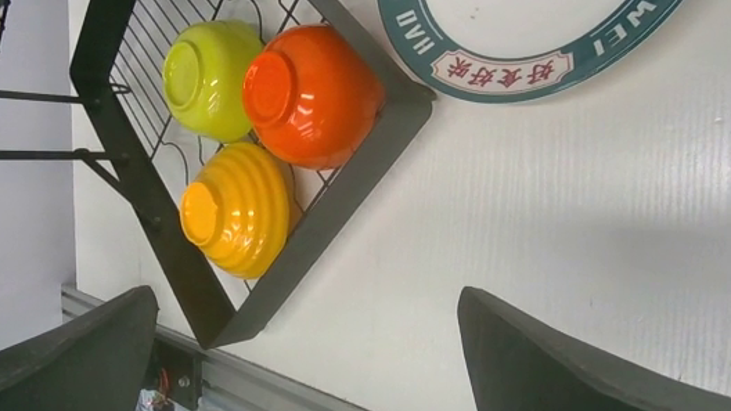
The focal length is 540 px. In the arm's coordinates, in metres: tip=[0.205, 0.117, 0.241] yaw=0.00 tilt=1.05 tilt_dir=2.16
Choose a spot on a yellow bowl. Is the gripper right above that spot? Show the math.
Yellow bowl: at (209, 60)
Where the gripper would land: (583, 241)
Gap right in the picture ≈ -0.276 m
Gap up in the picture ≈ 0.141 m
Picture right, in the arm's axes = (cos(yaw), sin(yaw)) = (cos(0.00), sin(0.00)) = (1.000, 0.000)
Picture up, in the arm's axes = (-sin(yaw), cos(yaw)) = (0.000, 1.000)
Move = gap right × picture right + gap up × picture up = -0.276 × (1.000, 0.000) + 0.141 × (0.000, 1.000) = (-0.276, 0.141) m
New position = tip + move = (0.205, 0.117) + (-0.276, 0.141) = (-0.071, 0.258) m
Length of the move = √((-0.276)² + 0.141²) = 0.310 m
Lined up (within 0.02 m)? 0.310 ≥ 0.02, so no
